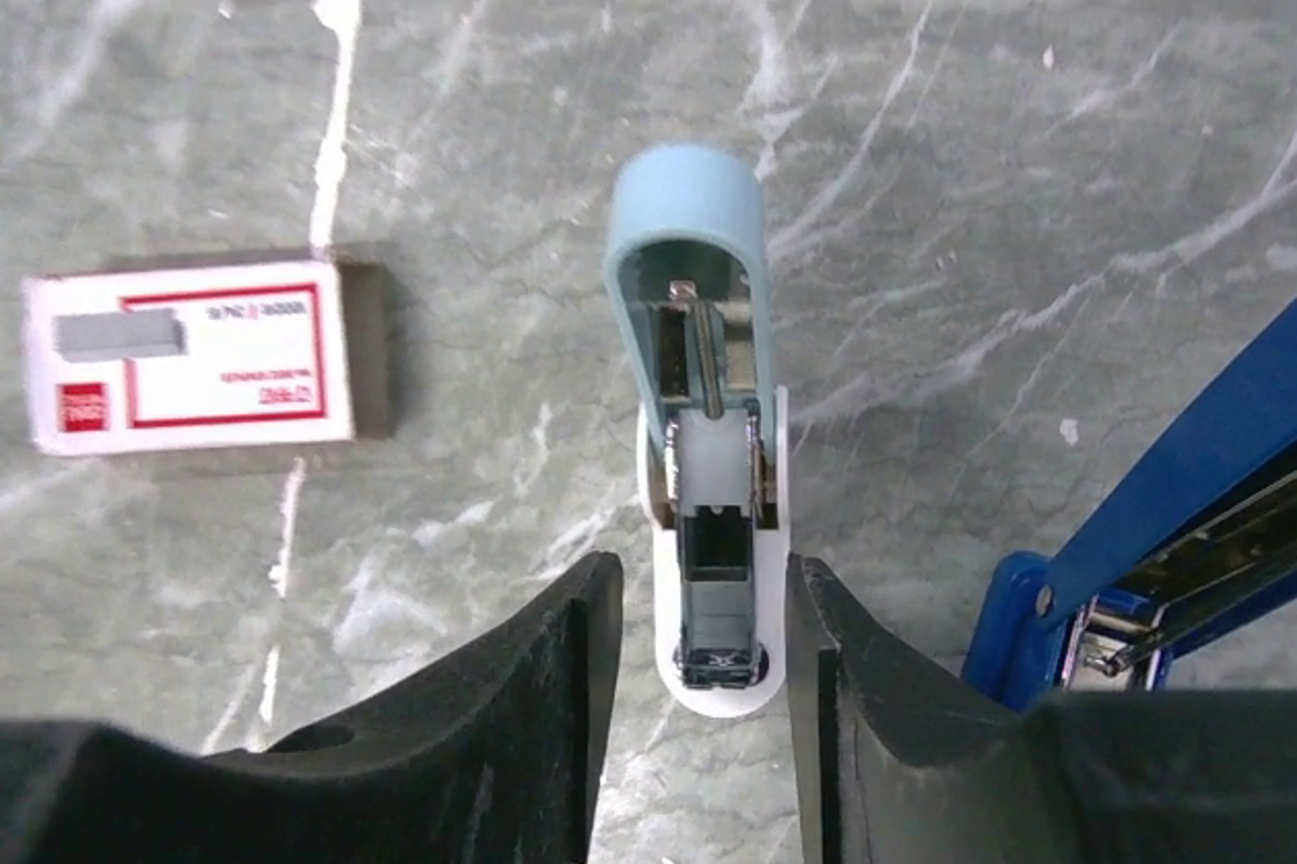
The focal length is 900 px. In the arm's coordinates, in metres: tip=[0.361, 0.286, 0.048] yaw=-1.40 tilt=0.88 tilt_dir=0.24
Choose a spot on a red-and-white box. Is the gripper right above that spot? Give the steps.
Red-and-white box: at (182, 357)
Spot straight below the gripper: (715, 567)
Error right in the picture ≈ -0.108 m
Error up in the picture ≈ 0.041 m
Picture right, in the arm's axes = (cos(yaw), sin(yaw)) = (cos(-1.40), sin(-1.40)) = (0.170, -0.985)
Picture up, in the arm's axes = (-sin(yaw), cos(yaw)) = (0.985, 0.170)
Move = error right × picture right + error up × picture up = -0.108 × (0.170, -0.985) + 0.041 × (0.985, 0.170) = (0.022, 0.113) m
Target = tip + move = (0.361, 0.286) + (0.022, 0.113) = (0.383, 0.399) m
Length of the move = √(0.022² + 0.113²) = 0.115 m
Lined up (within 0.02 m)? 0.115 ≥ 0.02, so no
